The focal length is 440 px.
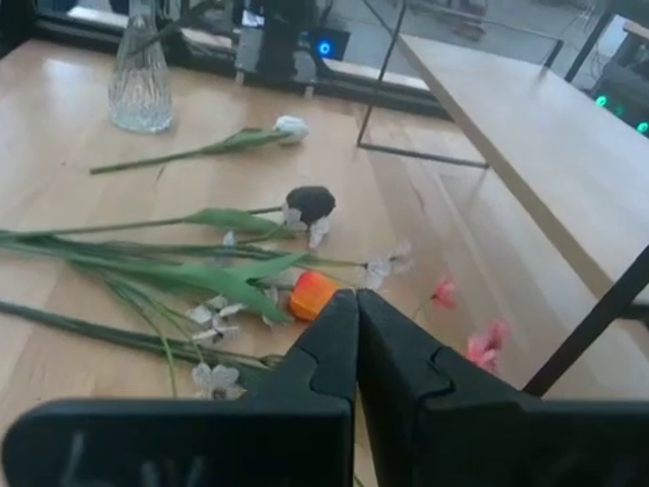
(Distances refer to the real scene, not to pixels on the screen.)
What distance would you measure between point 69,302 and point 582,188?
347 mm

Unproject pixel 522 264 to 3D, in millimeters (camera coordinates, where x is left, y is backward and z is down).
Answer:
(-210, -472, 22)

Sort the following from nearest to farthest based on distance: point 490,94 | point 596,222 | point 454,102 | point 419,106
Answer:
1. point 596,222
2. point 454,102
3. point 490,94
4. point 419,106

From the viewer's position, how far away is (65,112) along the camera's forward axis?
1.543ft

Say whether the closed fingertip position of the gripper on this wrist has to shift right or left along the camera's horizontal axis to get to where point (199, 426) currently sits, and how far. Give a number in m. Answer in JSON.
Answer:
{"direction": "left", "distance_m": 0.016}

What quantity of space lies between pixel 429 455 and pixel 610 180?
0.32 metres

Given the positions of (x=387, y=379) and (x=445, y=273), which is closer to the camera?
(x=387, y=379)

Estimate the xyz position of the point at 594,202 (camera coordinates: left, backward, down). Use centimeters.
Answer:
(-16.5, -27.3, -2.5)

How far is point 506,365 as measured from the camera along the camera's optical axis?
0.35 m

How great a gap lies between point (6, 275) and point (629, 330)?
538 millimetres

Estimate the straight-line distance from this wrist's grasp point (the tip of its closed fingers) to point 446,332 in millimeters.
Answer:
278

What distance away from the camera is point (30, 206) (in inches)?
13.81

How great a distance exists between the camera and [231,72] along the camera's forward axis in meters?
0.65

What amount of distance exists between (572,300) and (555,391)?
0.13 m

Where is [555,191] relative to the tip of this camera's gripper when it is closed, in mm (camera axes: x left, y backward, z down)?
(-134, -161, -49)

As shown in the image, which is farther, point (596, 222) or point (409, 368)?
point (596, 222)

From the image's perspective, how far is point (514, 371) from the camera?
1.155 ft

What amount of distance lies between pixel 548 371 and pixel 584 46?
4291mm

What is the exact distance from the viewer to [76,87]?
1.709 ft

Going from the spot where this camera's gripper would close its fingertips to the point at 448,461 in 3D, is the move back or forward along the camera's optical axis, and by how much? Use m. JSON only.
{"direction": "back", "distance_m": 0.057}

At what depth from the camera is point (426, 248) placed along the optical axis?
17.67 inches

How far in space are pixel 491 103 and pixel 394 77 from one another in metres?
0.44

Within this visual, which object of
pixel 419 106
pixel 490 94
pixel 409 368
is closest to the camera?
pixel 409 368

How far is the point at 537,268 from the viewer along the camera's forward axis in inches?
18.57

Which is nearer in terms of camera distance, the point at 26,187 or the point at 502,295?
the point at 26,187

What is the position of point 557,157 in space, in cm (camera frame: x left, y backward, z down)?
(-16.7, -31.8, -6.2)

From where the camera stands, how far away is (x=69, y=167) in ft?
1.32
